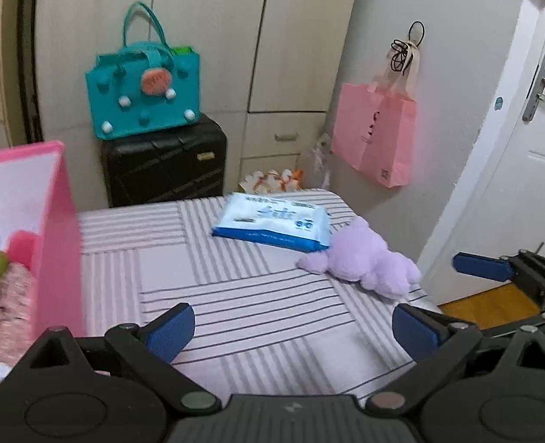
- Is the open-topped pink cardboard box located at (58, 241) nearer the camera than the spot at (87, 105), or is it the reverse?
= open-topped pink cardboard box located at (58, 241)
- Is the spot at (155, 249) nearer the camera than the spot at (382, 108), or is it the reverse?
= spot at (155, 249)
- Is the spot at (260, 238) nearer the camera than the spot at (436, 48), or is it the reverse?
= spot at (260, 238)
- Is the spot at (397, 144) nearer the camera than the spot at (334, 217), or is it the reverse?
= spot at (334, 217)
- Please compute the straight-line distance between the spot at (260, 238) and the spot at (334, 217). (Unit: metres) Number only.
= 0.118
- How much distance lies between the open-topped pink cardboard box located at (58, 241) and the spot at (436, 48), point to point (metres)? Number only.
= 0.934
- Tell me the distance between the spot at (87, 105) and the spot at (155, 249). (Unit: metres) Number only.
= 0.765
